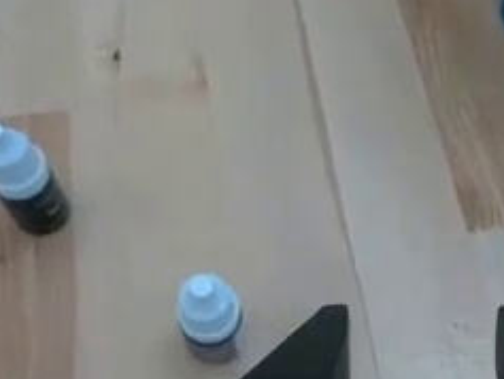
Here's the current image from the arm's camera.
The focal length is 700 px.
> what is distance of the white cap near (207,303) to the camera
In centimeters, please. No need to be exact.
19
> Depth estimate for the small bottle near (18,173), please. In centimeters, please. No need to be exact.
21
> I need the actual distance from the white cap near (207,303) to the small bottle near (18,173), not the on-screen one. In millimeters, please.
73
